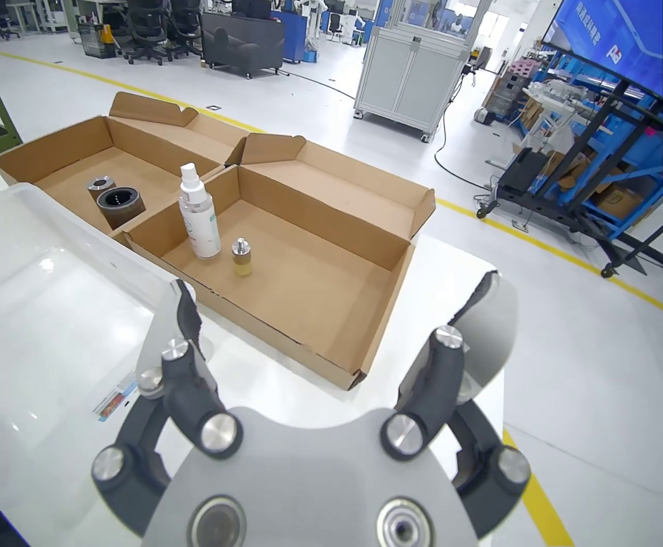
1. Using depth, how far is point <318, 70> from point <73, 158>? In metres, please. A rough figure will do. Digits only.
4.4
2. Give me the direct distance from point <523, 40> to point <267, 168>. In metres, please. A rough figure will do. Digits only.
6.1
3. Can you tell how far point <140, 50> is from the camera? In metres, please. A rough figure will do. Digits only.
3.0
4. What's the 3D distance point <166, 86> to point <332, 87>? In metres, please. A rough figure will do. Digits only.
2.0
